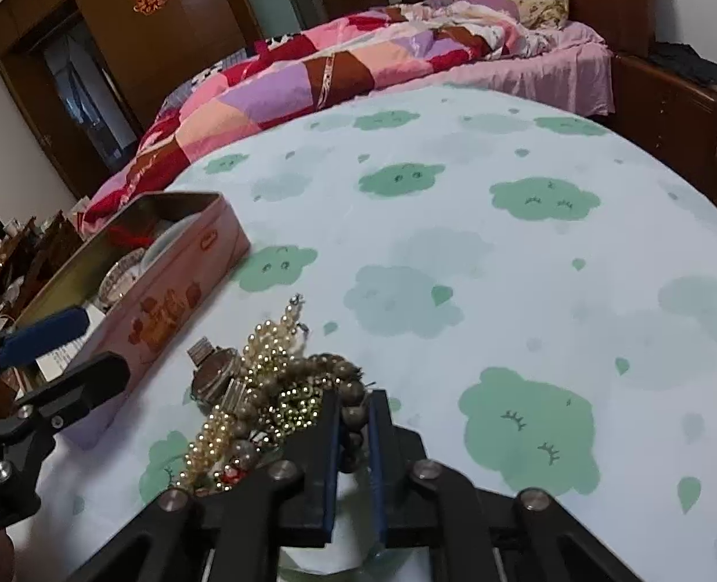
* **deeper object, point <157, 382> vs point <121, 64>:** point <121, 64>
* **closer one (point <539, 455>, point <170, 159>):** point <539, 455>
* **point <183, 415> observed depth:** 16.8 centimetres
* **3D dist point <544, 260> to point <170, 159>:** 94.2 centimetres
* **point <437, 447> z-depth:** 12.5 centimetres
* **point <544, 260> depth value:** 16.9 centimetres
